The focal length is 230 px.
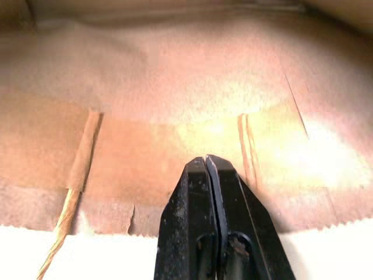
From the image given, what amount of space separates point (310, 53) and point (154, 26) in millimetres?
97

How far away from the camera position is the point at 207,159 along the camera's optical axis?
9.4cm

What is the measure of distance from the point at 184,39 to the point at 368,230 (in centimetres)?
13.3

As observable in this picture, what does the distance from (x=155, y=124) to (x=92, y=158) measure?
0.04 metres

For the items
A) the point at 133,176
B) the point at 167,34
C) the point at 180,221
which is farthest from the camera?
the point at 167,34

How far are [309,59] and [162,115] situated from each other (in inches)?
3.32

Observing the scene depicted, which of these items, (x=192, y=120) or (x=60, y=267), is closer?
(x=60, y=267)

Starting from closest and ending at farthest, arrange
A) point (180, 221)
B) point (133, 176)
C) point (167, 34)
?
point (180, 221) < point (133, 176) < point (167, 34)

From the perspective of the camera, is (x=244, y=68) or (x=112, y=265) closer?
(x=112, y=265)

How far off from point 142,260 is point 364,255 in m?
0.08

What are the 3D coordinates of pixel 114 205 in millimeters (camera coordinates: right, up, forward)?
(-29, -27, 95)

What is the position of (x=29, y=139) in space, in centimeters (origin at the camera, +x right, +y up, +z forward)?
(-7.2, 0.0, 10.6)

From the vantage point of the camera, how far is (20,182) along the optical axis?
0.314 ft

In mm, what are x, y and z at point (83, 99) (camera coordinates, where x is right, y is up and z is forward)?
(-54, 22, 125)

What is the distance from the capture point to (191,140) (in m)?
0.11

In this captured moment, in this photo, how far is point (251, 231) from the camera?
0.06 meters

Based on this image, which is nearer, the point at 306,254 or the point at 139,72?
the point at 306,254

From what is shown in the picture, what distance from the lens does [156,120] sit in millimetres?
121

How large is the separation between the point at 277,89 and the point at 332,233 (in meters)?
0.07

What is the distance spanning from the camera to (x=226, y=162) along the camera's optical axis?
87 millimetres

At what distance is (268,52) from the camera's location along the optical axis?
132mm

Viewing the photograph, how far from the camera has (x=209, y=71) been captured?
0.13 metres

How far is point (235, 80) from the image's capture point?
128 mm
